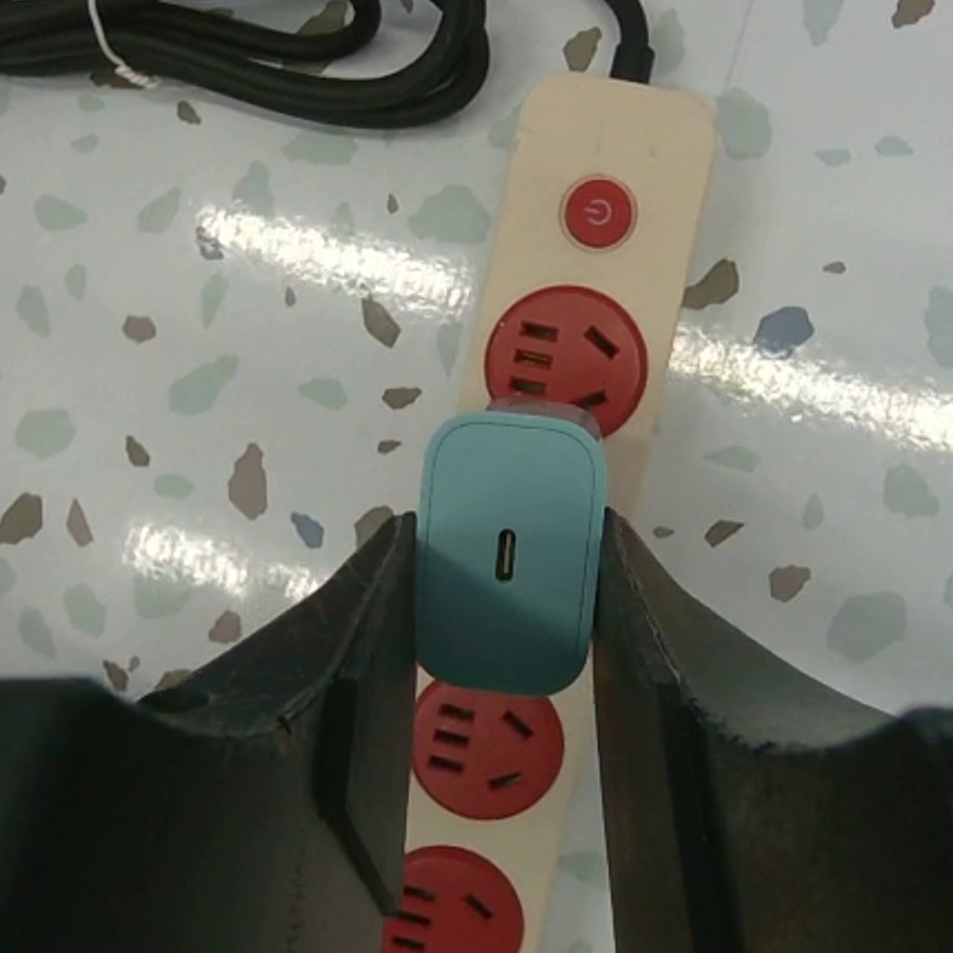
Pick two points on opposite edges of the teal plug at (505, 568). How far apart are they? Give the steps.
Actual size ≈ 4.3 cm
Opposite edges: (492, 689), (523, 411)
Size in the image = √((523 - 492)² + (689 - 411)²) = 280 px
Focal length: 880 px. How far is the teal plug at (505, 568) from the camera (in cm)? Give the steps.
Distance = focal length × actual size / size in the image = 880 × 4.3 / 280 = 13.5 cm
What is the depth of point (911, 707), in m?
0.034
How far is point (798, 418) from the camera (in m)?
0.221
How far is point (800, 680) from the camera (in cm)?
7.9
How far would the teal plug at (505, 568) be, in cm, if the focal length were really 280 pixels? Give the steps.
Distance = focal length × actual size / size in the image = 280 × 4.3 / 280 = 4.3 cm
